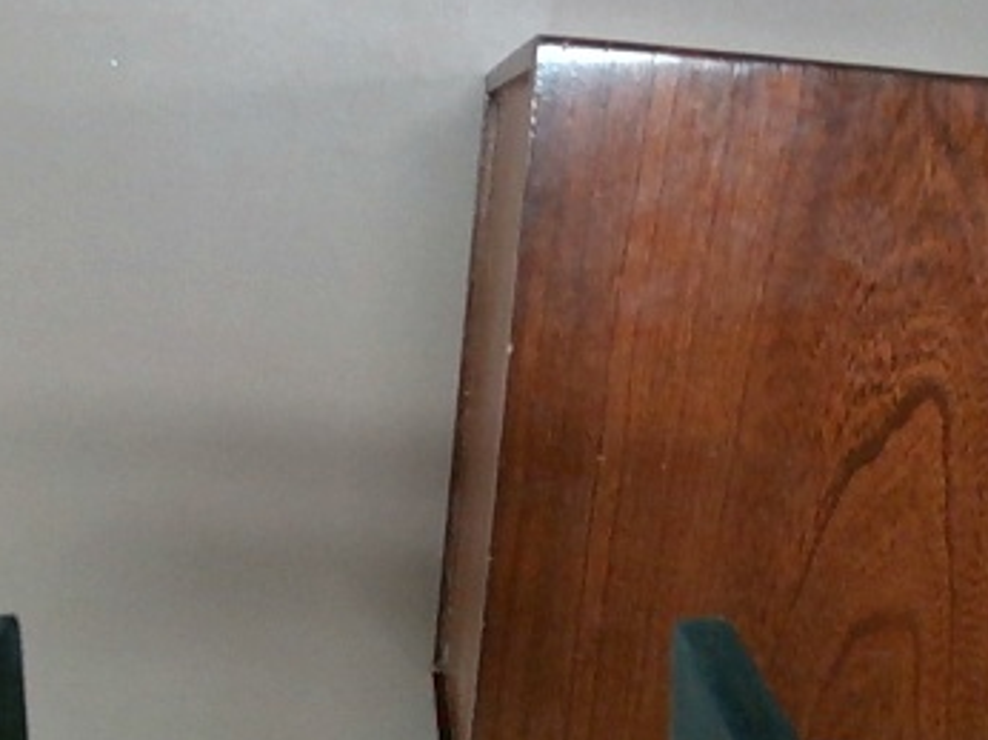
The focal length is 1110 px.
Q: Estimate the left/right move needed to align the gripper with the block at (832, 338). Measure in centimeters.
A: 17.1 cm to the right, roughly.
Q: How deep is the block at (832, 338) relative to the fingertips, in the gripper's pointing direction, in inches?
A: 9.5 in forward.
